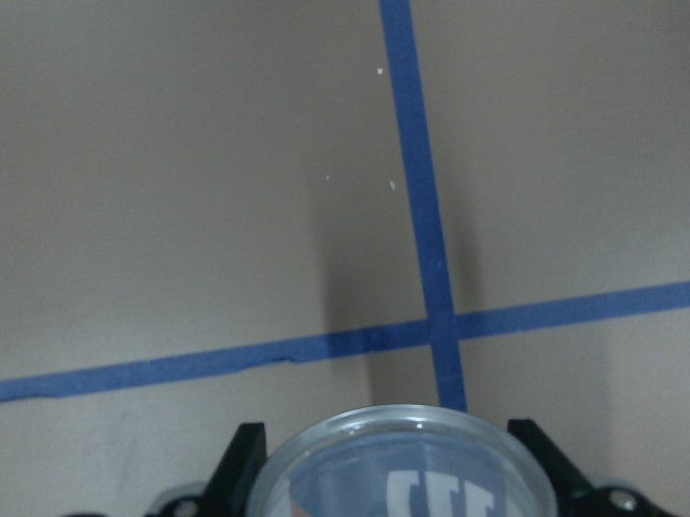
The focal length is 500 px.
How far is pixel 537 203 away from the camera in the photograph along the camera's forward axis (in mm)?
180

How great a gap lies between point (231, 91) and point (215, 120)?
1.2 cm

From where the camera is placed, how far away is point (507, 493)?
15.7 centimetres

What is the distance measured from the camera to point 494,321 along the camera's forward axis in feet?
0.608

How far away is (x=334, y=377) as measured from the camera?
18.9cm

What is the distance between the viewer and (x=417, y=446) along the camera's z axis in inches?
6.45

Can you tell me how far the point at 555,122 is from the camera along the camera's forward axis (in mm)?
176

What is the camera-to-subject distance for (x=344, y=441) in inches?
6.47

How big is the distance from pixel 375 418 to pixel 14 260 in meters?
0.143

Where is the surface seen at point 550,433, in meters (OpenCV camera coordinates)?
(0.078, 0.066, 0.191)

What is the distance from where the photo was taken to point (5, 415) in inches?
7.53

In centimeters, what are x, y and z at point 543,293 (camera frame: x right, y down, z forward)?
(7.3, 1.2, 18.4)

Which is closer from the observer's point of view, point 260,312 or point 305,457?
point 305,457

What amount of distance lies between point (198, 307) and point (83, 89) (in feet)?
0.285

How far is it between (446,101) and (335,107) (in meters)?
0.039

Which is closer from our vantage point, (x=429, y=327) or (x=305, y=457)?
(x=305, y=457)

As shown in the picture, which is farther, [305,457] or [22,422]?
[22,422]

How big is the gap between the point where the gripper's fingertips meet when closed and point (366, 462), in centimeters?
1.1

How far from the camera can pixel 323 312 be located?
7.31 inches

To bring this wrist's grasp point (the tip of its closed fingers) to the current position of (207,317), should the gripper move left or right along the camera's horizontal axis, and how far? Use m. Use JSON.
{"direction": "left", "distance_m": 0.064}

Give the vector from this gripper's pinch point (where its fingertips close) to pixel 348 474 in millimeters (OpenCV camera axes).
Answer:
(-11, 12, 3)

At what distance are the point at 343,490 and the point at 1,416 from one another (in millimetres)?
136

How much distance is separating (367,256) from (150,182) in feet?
0.271

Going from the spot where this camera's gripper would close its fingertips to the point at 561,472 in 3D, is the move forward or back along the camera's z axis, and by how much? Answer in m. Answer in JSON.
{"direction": "back", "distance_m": 0.043}

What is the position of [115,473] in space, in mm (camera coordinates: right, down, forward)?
(-90, 83, 194)
